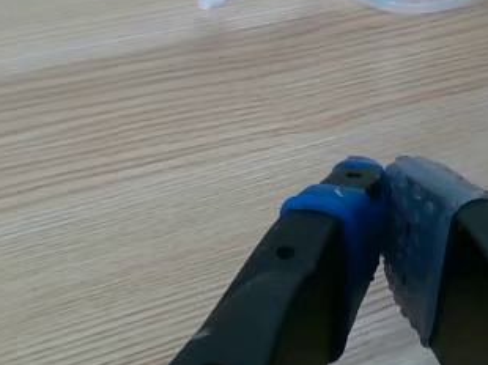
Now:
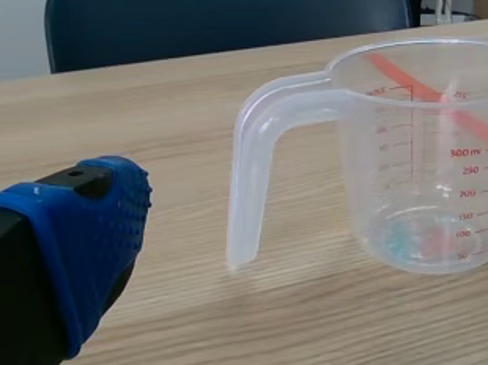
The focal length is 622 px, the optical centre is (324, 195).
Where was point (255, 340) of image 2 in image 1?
[233, 70]
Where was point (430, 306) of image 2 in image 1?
[411, 41]
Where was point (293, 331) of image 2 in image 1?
[272, 62]
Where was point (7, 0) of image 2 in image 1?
out of view
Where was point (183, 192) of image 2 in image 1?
out of view
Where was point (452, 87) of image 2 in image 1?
out of view
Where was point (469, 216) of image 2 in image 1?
out of view
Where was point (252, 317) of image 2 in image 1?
[229, 51]
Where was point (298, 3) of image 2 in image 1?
out of view
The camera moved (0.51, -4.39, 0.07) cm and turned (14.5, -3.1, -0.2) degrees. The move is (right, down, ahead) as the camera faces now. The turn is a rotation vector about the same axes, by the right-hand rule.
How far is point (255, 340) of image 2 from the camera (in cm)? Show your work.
Match in image 1: (233, 70)
Lens distortion: small
Without the rotation = (233, 70) rotated by (-14.5, 3.1, 0.2) degrees = (269, 229)
Disparity in y = 229 - 340 = -111 px
Pixels from centre = 229 - 195 = 34 px
Depth = (focal length * move down - pixels from centre * move ahead) / disparity = (622 * (-4.39) - 34 * 0.07) / (-111) = (-2730.58 - 2.38) / (-111) = -2732.96 / (-111) = 24.6 cm
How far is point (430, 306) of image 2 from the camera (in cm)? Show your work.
Match in image 1: (411, 41)
Lens distortion: small
Without the rotation = (411, 41) rotated by (-14.5, 3.1, 0.2) degrees = (443, 201)
Disparity in y = 201 - 306 = -105 px
Pixels from centre = 201 - 195 = 6 px
Depth = (focal length * move down - pixels from centre * move ahead) / disparity = (622 * (-4.39) - 6 * 0.07) / (-105) = (-2730.58 - 0.42) / (-105) = -2731 / (-105) = 26.0 cm
